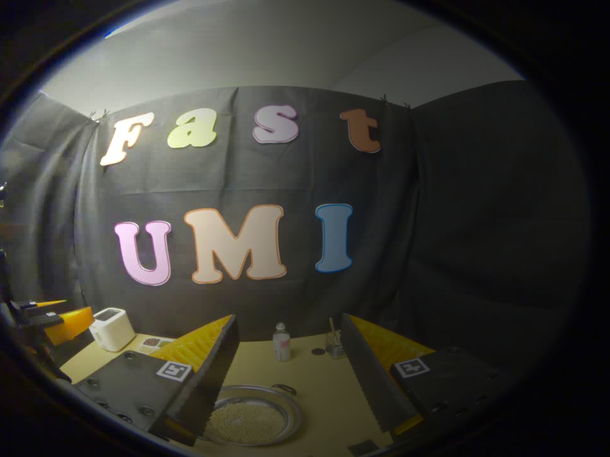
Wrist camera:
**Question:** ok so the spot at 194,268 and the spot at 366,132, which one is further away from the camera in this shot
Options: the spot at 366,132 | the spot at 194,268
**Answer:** the spot at 366,132

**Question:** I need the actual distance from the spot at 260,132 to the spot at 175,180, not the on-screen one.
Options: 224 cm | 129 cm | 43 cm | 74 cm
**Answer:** 43 cm

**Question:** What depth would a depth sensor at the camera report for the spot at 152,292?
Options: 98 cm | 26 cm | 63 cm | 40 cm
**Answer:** 63 cm

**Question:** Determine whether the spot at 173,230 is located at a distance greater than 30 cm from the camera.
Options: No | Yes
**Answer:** Yes

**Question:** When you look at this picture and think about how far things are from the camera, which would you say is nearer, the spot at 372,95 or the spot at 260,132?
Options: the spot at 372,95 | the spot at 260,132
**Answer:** the spot at 260,132

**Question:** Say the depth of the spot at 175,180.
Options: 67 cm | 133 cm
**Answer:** 67 cm

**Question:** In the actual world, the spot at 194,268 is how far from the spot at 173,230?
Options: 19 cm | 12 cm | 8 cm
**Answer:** 19 cm

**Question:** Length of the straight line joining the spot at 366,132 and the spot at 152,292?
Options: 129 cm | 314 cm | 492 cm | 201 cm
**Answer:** 129 cm

